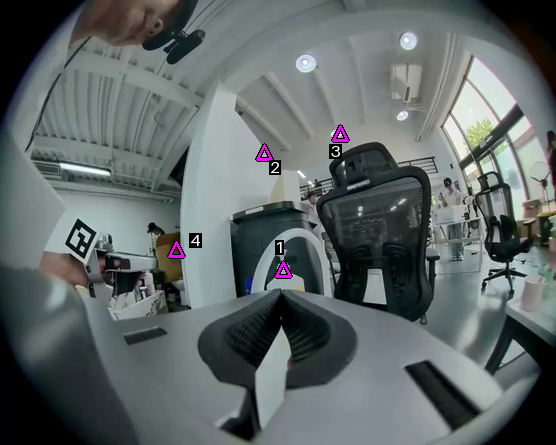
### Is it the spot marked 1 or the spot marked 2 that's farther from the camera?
The spot marked 2

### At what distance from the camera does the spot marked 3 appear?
15.1 feet

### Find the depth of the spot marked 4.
4.8 feet

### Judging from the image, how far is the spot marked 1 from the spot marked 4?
5.8 feet

